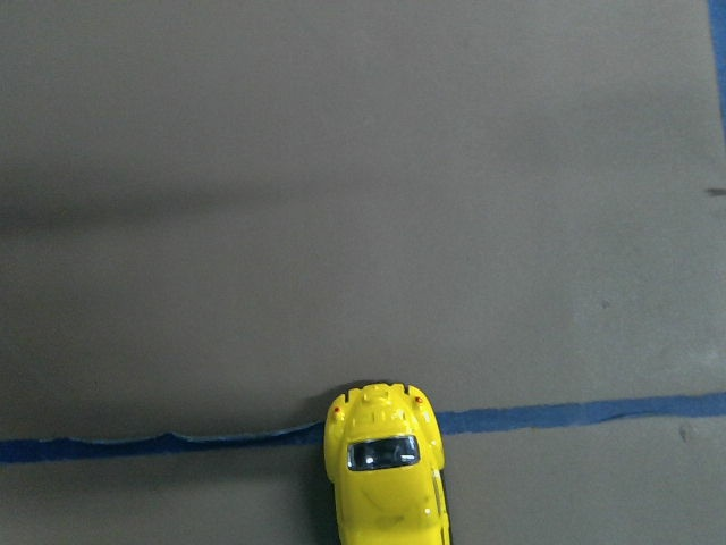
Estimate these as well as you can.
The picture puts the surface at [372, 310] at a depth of 23.0 cm.
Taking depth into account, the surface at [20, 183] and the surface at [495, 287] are 21.8 cm apart.
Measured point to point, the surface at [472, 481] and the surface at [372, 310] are 8.5 cm apart.
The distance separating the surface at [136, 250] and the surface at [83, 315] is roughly 3.7 cm.
